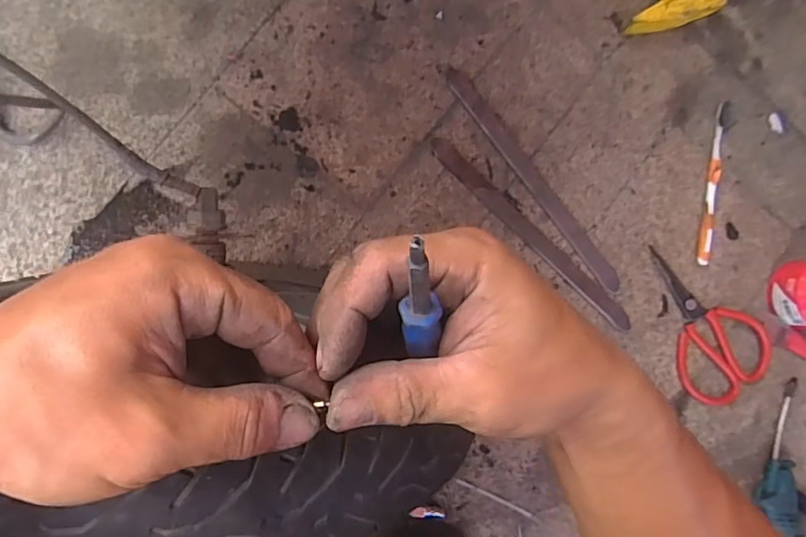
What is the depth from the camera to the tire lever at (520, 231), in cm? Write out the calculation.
Edges: (431, 141), (629, 329)
Real size across the view: about 29.5 cm
Apparent size = sqrt((629 - 431)^2 + (329 - 141)^2) = 273 px
Focal length: about 560 px
Depth = focal length * real size / apparent size = 560 * 29.5 / 273 = 60.5 cm
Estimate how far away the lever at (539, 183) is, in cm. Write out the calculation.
Edges: (447, 66), (618, 290)
Real size across the view: about 30.3 cm
Apparent size = sqrt((618 - 447)^2 + (290 - 66)^2) = 282 px
Depth = focal length * real size / apparent size = 560 * 30.3 / 282 = 60.2 cm
